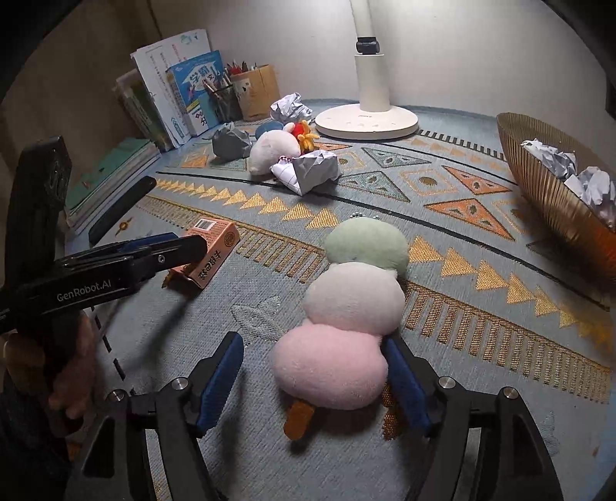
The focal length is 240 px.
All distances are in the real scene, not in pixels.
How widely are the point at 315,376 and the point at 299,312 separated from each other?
0.188 ft

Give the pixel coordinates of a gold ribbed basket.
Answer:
[551,193]

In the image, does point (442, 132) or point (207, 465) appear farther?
point (442, 132)

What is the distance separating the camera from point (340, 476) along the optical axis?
0.084m

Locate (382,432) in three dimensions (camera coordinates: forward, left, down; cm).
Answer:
(9.4, -3.5, 7.8)

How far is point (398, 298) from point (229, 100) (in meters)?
0.579

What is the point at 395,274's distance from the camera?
0.407 ft

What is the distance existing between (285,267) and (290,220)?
50 millimetres

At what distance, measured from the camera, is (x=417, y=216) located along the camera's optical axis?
6.87 inches

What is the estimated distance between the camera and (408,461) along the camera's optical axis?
0.081 metres

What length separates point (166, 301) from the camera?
16.9 centimetres

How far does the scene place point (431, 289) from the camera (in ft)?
0.443

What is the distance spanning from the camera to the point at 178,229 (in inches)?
8.95

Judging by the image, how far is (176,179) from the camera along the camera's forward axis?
320 millimetres

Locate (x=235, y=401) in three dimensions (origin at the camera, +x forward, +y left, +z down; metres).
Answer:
(0.116, 0.043, 0.072)

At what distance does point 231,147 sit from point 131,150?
14.93 inches

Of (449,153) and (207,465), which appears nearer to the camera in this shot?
(207,465)

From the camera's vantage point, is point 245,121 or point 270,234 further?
point 245,121
